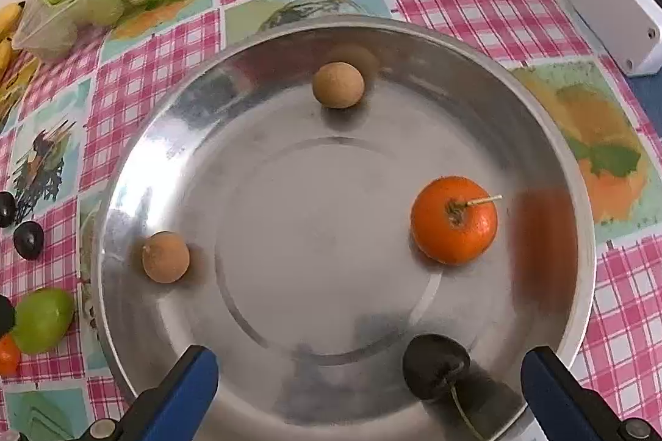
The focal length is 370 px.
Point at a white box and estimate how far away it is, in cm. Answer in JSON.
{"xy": [613, 2], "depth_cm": 17.2}
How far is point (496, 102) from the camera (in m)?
0.17
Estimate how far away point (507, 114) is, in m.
0.16
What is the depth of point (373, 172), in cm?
18.7
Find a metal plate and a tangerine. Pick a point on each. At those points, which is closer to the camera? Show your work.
Metal plate: pixel (307, 202), depth ≈ 18.6 cm
Tangerine: pixel (453, 227), depth ≈ 14.4 cm
Compare the depths: 14.4 < 18.6
Closer to the camera: tangerine
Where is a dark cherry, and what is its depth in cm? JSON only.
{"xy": [435, 364], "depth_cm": 14.1}
